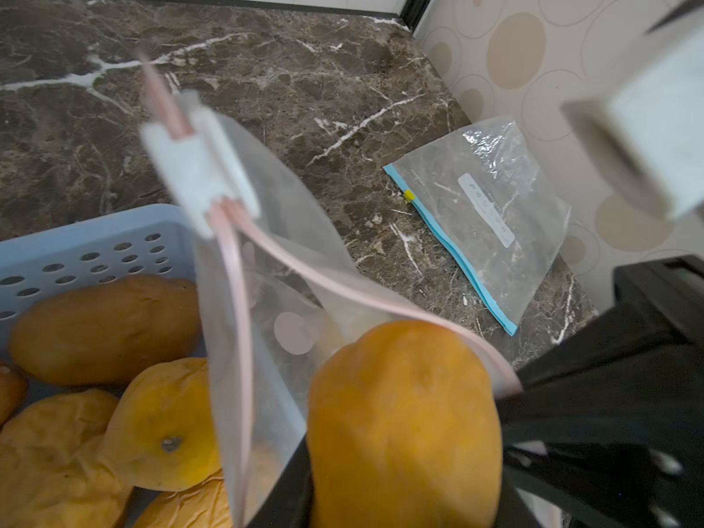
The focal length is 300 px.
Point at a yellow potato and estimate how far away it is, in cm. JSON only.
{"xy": [47, 484], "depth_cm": 14.0}
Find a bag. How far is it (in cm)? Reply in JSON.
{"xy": [474, 184], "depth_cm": 47.4}
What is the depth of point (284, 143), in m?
0.34
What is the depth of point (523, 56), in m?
0.52
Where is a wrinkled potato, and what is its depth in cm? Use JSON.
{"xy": [91, 335], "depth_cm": 16.1}
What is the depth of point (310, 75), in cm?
39.5
